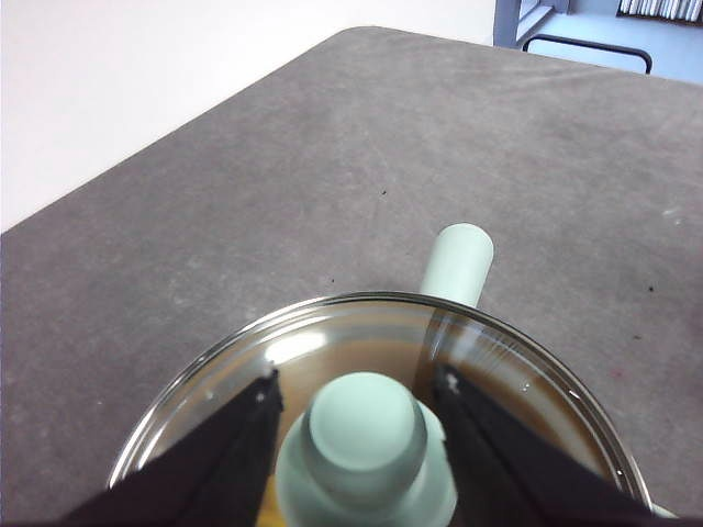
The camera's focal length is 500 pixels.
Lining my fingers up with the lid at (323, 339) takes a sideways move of 1.6 cm to the left.
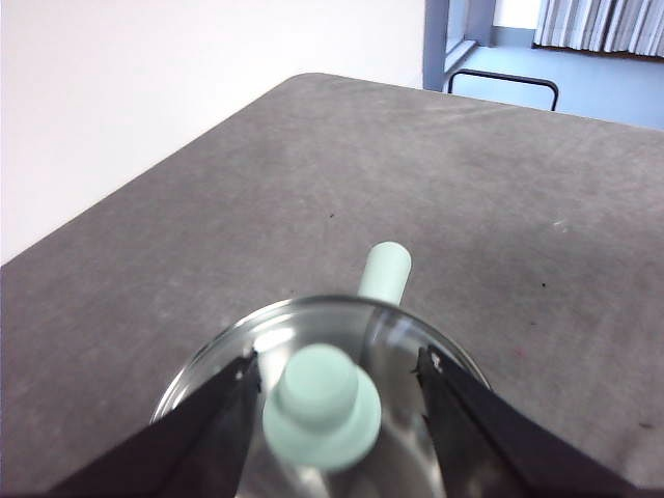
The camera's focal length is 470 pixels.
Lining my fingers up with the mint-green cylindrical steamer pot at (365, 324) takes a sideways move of 1.4 cm to the right.
